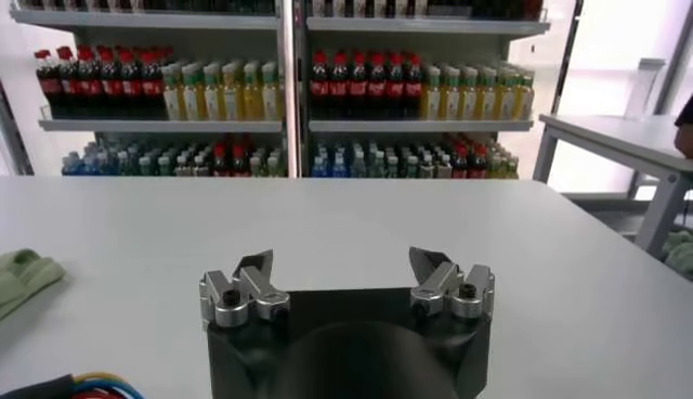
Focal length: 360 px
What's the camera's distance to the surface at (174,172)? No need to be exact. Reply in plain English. I'd say 1.4 m.
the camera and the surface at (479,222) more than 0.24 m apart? Yep.
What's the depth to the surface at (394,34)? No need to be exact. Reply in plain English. Depth: 1.5 m.
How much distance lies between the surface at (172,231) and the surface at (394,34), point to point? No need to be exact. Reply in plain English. Estimated: 1.4 m.
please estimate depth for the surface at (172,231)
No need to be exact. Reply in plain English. Estimated at 0.4 m.
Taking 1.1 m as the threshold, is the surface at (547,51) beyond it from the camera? Yep.
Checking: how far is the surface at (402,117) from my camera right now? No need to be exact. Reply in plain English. It's roughly 1.4 m from the lens.
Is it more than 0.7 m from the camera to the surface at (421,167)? Yep.
